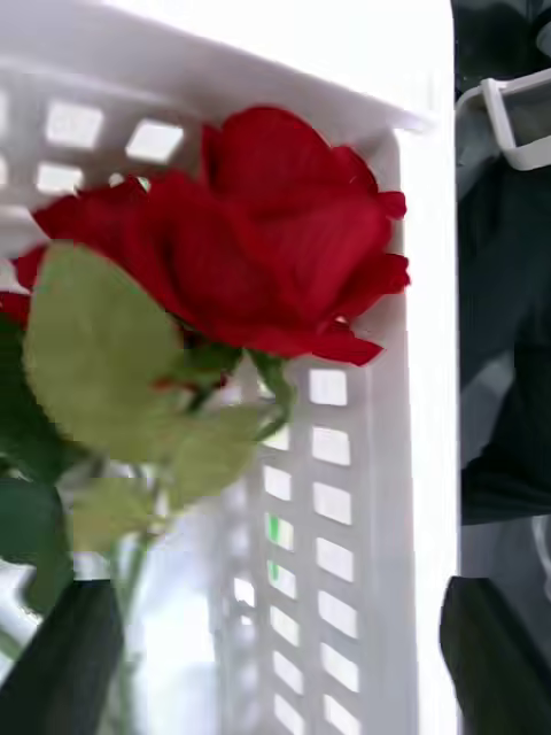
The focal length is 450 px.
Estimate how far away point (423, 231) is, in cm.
16.2
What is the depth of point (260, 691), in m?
0.238
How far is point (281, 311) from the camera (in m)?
0.118
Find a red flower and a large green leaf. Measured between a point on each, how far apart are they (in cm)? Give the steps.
Red flower: pixel (272, 233), depth: about 11.4 cm
Large green leaf: pixel (92, 348), depth: about 12.1 cm
Difference in the image plane: about 5.6 cm
Depth difference = 12.1 - 11.4 = 0.7 cm
Distance = sqrt(difference in the image plane^2 + depth difference^2) = sqrt(5.6^2 + 0.7^2) = 5.6 cm
